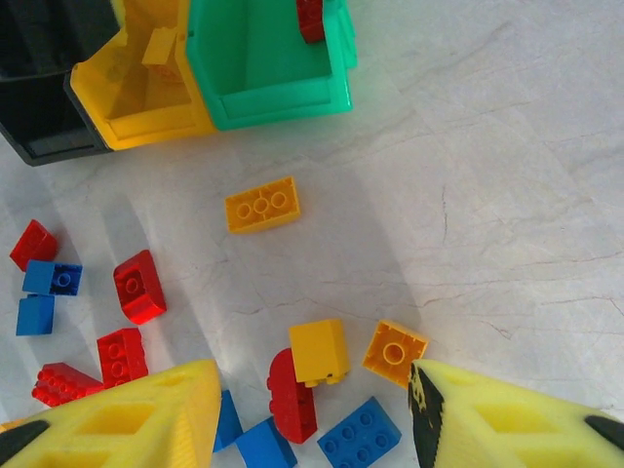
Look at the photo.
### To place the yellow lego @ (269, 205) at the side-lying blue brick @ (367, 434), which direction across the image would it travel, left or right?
right

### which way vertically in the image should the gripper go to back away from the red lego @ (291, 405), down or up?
up

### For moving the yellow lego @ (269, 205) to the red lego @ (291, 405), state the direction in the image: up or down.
down

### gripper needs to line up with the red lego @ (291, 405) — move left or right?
left

